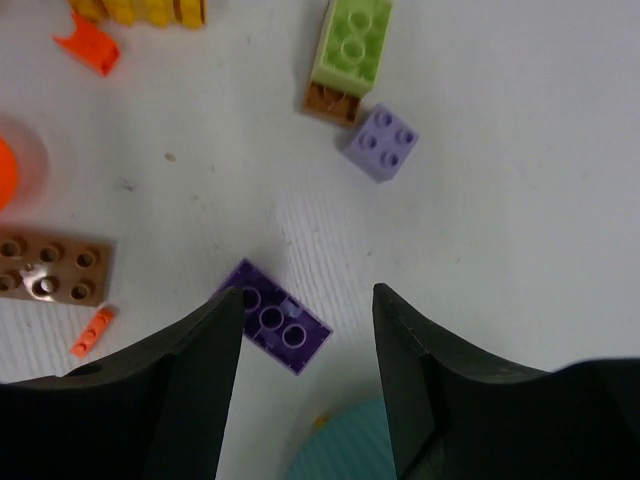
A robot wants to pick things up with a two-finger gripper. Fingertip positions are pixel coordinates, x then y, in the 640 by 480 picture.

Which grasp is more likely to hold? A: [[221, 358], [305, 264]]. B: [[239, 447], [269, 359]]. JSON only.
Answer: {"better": "A", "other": "finger_hits_object"}

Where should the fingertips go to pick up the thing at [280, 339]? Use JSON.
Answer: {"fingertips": [[236, 351], [300, 277]]}

